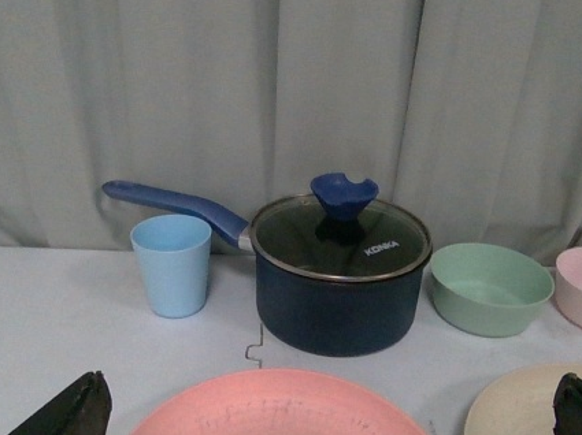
[request] Suppose I mirror this picture across its vertical axis. Would the blue cup @ (184, 287) then appear on the left or right?
[a] left
[b] right
[reply] [b]
[request] Should a hand pushing the blue cup @ (184, 287) toward the gripper rest on its right side, camera's view?
[a] no
[b] yes
[reply] [a]
